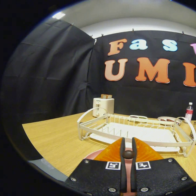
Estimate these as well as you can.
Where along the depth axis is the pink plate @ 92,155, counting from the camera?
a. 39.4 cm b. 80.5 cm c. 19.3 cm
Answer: c
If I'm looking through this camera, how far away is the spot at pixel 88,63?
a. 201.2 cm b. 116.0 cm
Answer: b
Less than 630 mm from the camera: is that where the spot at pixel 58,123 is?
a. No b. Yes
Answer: b
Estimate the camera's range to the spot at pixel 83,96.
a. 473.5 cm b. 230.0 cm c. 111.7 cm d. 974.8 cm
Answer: c
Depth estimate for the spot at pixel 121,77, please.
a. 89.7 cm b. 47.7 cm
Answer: a
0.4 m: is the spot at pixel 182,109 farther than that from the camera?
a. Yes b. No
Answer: a
